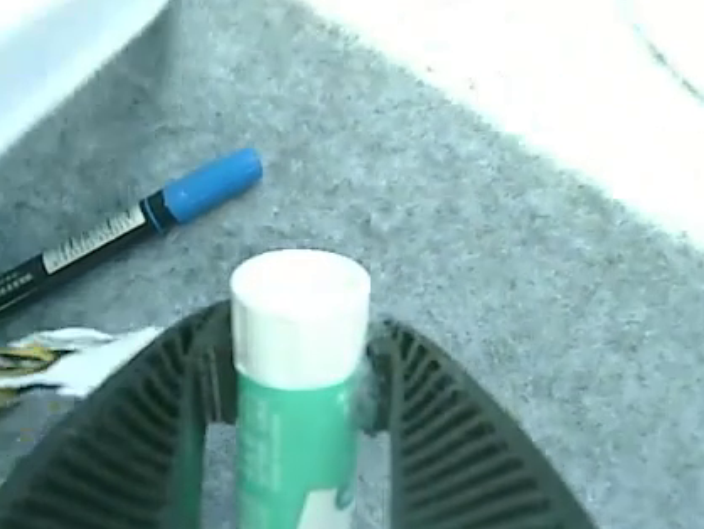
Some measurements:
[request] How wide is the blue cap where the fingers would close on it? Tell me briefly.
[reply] Something like 1.1 cm.
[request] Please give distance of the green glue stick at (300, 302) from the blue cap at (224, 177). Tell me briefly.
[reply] Estimated: 9.5 cm.
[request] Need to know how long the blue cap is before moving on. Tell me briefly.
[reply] Looks like 2.7 cm.
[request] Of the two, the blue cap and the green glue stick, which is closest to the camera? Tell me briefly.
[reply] Should be the green glue stick.
